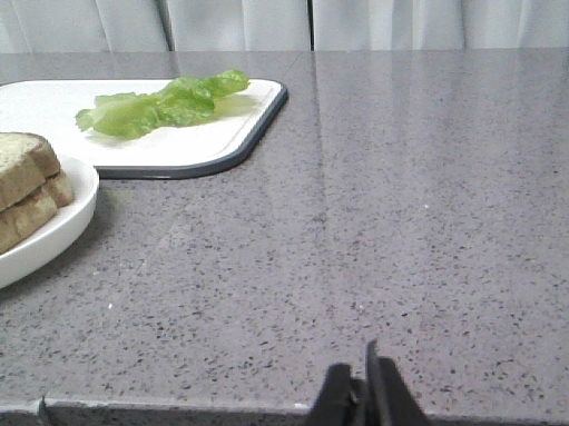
**Question:** Would a rule saying the gripper must be to the left of the lettuce, in the camera's view, be satisfied? Return JSON.
**Answer:** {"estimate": "no"}

**Question:** For someone looking through this camera's viewfinder, is the lettuce on their right or left? Return JSON.
**Answer:** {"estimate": "left"}

